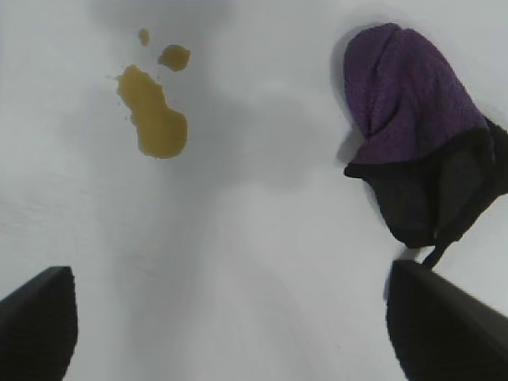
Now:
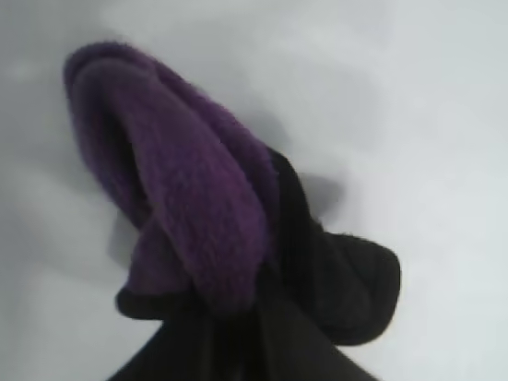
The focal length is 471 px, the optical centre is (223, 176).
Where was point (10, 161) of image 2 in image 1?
[251, 85]
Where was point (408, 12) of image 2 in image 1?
out of view
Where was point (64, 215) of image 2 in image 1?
[277, 118]
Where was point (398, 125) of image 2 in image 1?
[497, 70]
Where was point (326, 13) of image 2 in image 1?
[455, 0]
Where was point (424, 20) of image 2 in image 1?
out of view
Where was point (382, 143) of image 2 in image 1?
[486, 81]
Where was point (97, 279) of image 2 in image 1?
[291, 158]
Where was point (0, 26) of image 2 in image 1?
[258, 9]
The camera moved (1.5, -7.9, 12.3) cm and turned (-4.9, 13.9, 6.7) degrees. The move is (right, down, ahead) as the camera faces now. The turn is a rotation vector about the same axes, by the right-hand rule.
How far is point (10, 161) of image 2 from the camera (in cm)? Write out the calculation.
In image 1: (251, 85)
Lens distortion: small
Corrected for the turn = (251, 85) rotated by (4.9, -13.9, -6.7) degrees = (121, 44)
Shift in y = 44 - 161 = -117 px
Pixels from centre = 44 - 176 = -132 px
Depth = (focal length · move down - pixels from centre · move ahead) / shift = (471 · (-7.9) - (-132) · 12.3) / (-117) = (-3720.9 - (-1623.6)) / (-117) = -2097.3 / (-117) = 17.9 cm
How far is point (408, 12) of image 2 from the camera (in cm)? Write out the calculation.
In image 1: out of view, so can't triangulate
Depth by eye ≈ 15.8 cm
